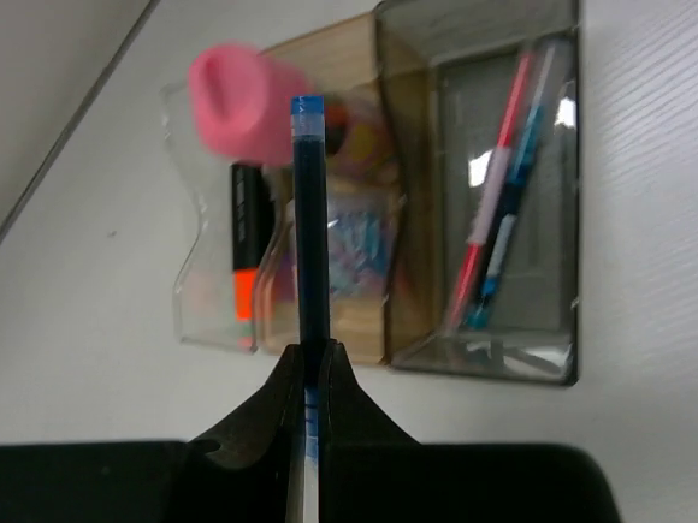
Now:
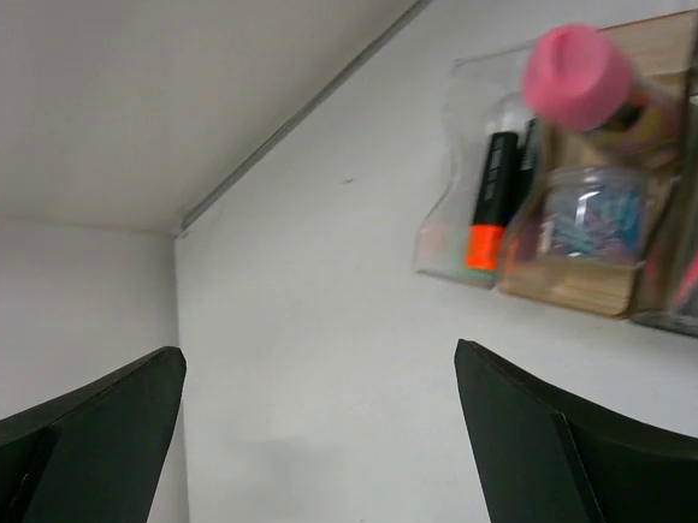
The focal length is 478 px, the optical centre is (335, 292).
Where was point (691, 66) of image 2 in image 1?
[379, 74]
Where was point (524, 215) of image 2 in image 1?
[271, 258]
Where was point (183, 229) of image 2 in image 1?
out of view
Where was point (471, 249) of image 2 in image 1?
[237, 300]
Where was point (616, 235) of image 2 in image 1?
[366, 265]
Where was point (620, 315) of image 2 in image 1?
[382, 362]
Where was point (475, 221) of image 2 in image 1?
[236, 267]
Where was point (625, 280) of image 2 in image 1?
[377, 319]
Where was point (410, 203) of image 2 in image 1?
[179, 251]
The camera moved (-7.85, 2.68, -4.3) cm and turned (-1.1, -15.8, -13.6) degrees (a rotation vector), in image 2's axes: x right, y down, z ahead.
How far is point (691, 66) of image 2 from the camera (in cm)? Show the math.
Same point in image 1: (379, 74)
Lens distortion: small
Corrected for the turn = (379, 74) rotated by (1.1, 15.8, 13.6) degrees = (577, 79)
Shift in x = 577 − 691 = -114 px
Pixels from centre = 577 − 335 = 242 px
Depth = (focal length × move right − pixels from centre × move ahead) ÷ shift = (478 × (-7.85) − 242 × (-4.3)) ÷ (-114) = (-3752.3 − (-1040.6)) ÷ (-114) = -2711.7 ÷ (-114) = 23.8 cm
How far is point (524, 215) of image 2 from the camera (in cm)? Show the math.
Same point in image 1: (271, 258)
Lens distortion: small
Corrected for the turn = (271, 258) rotated by (1.1, 15.8, 13.6) degrees = (413, 250)
Shift in x = 413 − 524 = -111 px
Pixels from centre = 413 − 335 = 78 px
Depth = (focal length × move right − pixels from centre × move ahead) ÷ shift = (478 × (-7.85) − 78 × (-4.3)) ÷ (-111) = (-3752.3 − (-335.4)) ÷ (-111) = -3416.9 ÷ (-111) = 30.8 cm
